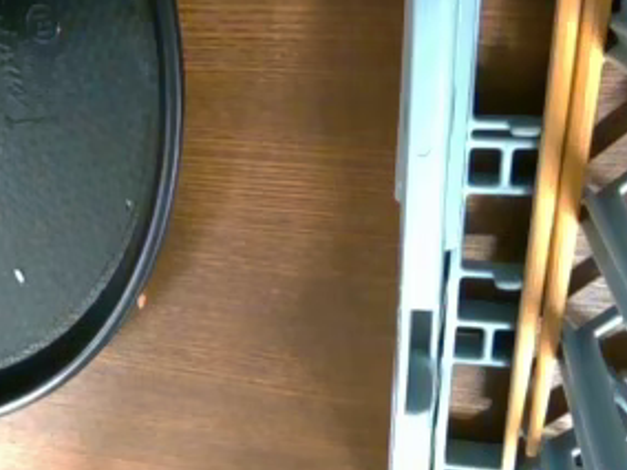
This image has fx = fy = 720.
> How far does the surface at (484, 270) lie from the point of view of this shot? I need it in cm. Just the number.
25.9
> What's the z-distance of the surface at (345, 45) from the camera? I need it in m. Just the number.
0.257
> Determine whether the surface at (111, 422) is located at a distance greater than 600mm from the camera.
nope
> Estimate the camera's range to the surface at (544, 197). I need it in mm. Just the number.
238
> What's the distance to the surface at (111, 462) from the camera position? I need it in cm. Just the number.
35.1
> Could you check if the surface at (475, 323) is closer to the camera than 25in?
yep
